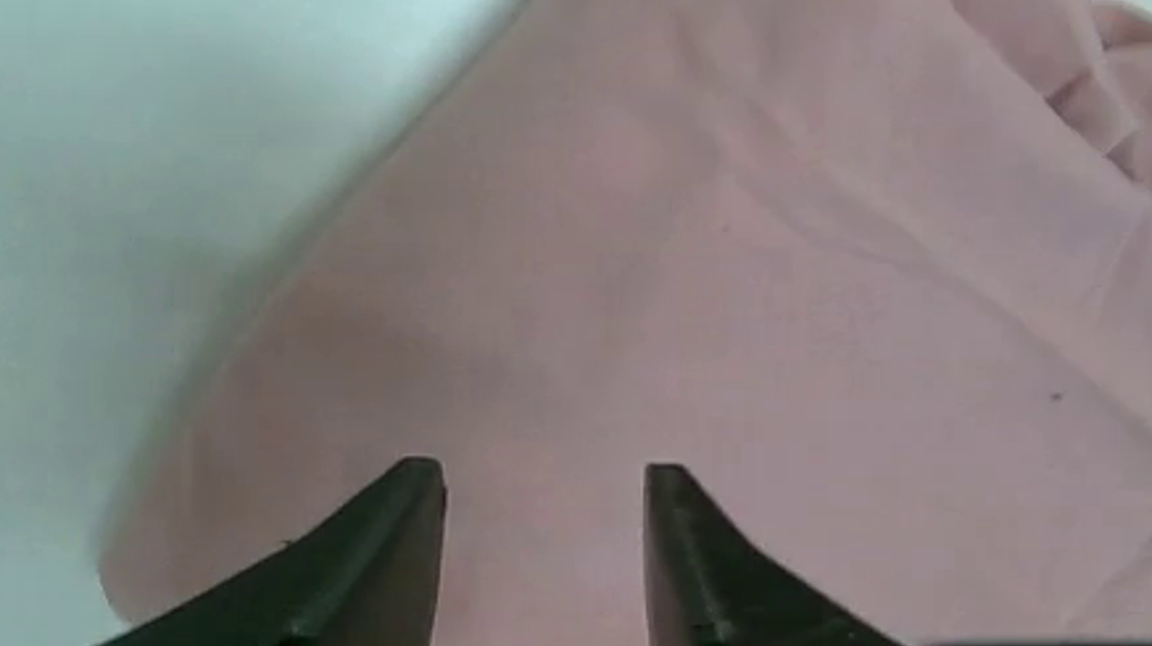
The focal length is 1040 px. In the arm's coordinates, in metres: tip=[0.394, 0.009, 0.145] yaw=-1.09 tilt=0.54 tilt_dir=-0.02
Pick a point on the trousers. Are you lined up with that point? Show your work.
Trousers: at (860, 333)
Going straight down, the gripper lands at: (423, 241)
Error right in the image ≈ 0.118 m
Error up in the image ≈ -0.033 m
Image right, in the arm's axes = (cos(yaw), sin(yaw)) = (cos(-1.09), sin(-1.09)) = (0.462, -0.887)
Image up, in the arm's axes = (-sin(yaw), cos(yaw)) = (0.887, 0.462)
Move = error right × image right + error up × image up = 0.118 × (0.462, -0.887) + (-0.033) × (0.887, 0.462) = (0.025, -0.120) m
Goal = tip + move = (0.394, 0.009) + (0.025, -0.120) = (0.419, -0.111) m
Distance to move = √(0.025² + (-0.120)²) = 0.123 m
Lined up (within 0.02 m)? 0.123 ≥ 0.02, so no
